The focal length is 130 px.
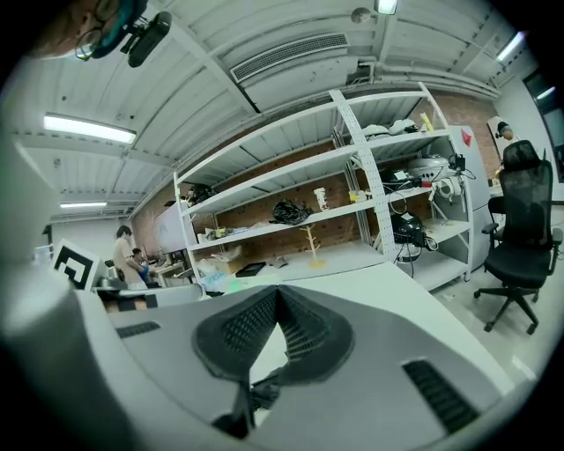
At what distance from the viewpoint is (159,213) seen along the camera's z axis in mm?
2632

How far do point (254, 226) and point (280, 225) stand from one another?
0.389 metres

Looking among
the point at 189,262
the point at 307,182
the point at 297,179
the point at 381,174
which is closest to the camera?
the point at 381,174

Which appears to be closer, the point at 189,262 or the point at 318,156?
the point at 318,156

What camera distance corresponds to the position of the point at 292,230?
5.637 ft

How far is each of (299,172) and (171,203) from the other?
2.122 metres

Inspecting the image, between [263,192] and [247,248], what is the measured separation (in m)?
0.875

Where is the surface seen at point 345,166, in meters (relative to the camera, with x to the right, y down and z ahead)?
(0.748, -0.649, 1.370)

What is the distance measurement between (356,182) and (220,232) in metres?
1.566

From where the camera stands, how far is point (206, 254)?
6.938 ft

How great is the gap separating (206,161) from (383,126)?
210.0 cm

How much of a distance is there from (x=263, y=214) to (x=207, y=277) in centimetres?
104.8

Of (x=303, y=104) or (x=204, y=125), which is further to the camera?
(x=204, y=125)

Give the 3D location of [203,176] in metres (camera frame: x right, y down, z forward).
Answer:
(-1.004, -0.600, 1.546)

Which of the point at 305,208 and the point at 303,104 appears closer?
the point at 305,208

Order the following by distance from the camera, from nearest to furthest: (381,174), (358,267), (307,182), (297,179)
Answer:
(358,267) → (381,174) → (297,179) → (307,182)

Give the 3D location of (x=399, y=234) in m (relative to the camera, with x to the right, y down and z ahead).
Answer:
(0.975, 0.099, 0.876)

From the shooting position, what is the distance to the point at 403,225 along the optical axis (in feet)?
2.870

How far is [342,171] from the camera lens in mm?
1421

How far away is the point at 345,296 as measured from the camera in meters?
0.386

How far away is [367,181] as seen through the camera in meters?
1.360

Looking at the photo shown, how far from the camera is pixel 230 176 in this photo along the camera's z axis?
6.057 feet

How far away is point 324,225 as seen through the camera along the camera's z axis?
62.17 inches
